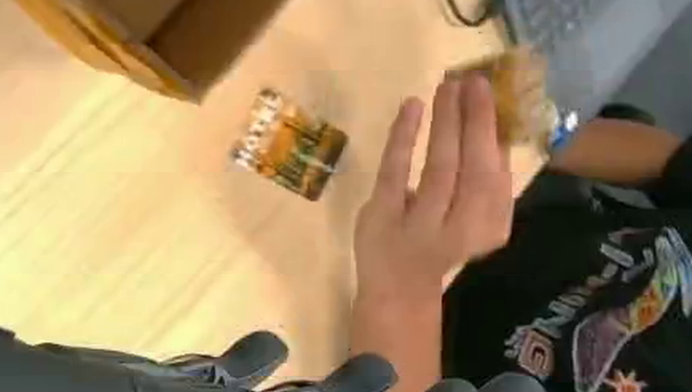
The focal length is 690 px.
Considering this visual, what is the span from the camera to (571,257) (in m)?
0.735

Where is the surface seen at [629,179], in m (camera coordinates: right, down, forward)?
(0.321, -0.018, 0.787)

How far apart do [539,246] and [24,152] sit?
22.17 inches

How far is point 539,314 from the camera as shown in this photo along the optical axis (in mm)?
716

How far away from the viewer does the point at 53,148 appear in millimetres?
375

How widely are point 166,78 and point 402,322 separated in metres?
0.235

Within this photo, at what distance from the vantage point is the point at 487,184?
15.56 inches

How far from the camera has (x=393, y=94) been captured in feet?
1.748

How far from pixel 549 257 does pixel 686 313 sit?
0.496 feet

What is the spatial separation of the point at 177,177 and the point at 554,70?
1.220ft

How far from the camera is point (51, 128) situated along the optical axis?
0.371m

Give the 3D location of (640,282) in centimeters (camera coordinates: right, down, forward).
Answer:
(28.9, 8.6, 67.6)

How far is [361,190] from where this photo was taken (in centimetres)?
54.0

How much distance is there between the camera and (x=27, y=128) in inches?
14.28

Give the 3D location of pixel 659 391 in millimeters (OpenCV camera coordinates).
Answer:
(285, 178, 620)

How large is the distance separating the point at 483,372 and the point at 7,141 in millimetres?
540

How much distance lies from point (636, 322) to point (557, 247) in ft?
0.416

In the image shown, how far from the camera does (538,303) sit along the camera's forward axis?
0.725m
